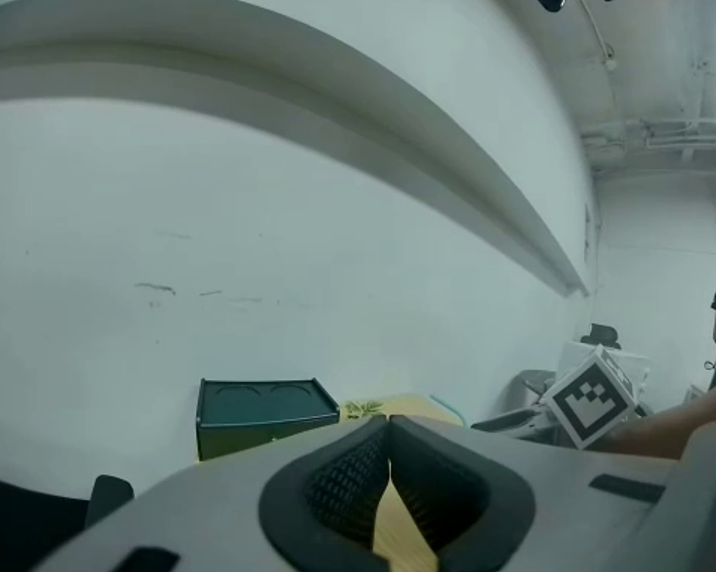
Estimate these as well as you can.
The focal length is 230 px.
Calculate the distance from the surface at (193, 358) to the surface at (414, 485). Just about 46.2 centimeters.
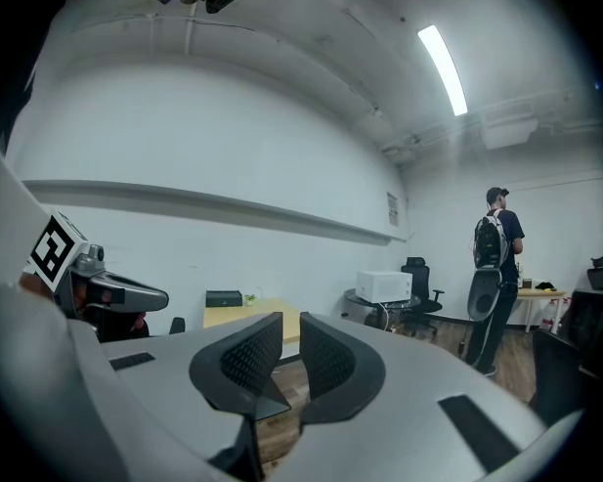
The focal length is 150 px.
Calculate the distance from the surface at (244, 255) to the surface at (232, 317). Just about 48.4 centimeters.
